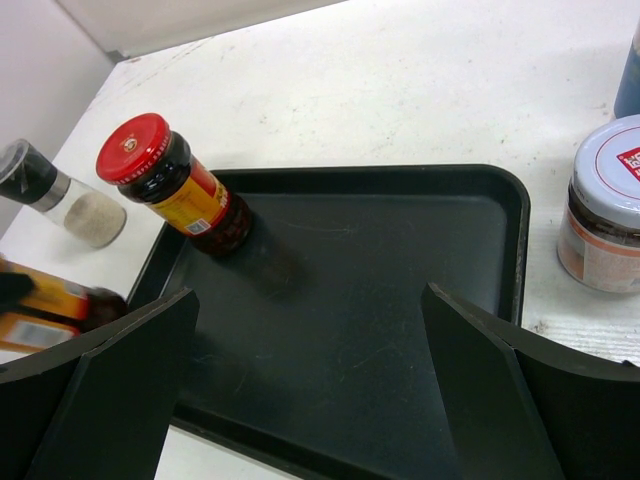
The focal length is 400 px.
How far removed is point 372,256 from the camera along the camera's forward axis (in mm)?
324

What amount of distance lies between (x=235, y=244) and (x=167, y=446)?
18.0 cm

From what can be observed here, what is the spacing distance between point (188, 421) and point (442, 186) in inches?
10.85

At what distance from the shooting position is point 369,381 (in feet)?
0.91

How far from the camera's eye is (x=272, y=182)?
394 mm

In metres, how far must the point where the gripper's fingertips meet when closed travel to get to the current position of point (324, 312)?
0.17

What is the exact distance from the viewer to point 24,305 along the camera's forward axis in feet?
0.80

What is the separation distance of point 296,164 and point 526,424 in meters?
0.36

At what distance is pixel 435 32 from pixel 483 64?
0.273 feet

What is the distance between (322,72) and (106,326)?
43.8cm

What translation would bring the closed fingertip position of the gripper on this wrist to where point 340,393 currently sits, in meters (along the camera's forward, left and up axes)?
(0.131, -0.018, -0.088)

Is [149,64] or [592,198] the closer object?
[592,198]

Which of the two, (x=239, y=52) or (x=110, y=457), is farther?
(x=239, y=52)

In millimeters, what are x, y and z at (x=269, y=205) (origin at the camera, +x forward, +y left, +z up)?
(398, 53, 38)

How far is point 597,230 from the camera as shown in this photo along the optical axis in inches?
7.76

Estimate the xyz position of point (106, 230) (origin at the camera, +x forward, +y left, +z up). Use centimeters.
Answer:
(46.5, 25.6, 1.6)

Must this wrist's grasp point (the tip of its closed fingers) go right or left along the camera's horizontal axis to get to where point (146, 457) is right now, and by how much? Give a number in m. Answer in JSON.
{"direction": "left", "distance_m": 0.043}

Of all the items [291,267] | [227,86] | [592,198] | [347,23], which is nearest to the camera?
[592,198]

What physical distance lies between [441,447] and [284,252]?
0.20 m

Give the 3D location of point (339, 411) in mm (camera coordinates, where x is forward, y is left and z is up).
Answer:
(274, -12, -117)

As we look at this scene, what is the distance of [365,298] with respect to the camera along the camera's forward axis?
308 mm

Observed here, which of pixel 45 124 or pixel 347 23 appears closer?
pixel 347 23

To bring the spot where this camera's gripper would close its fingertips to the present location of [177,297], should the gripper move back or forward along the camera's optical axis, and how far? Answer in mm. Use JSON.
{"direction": "back", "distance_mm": 18}

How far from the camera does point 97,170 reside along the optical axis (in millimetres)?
298

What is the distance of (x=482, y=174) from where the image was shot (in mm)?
298

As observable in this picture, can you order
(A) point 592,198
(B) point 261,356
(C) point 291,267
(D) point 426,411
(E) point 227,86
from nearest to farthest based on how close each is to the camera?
(A) point 592,198
(D) point 426,411
(B) point 261,356
(C) point 291,267
(E) point 227,86

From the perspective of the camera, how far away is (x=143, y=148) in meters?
0.29
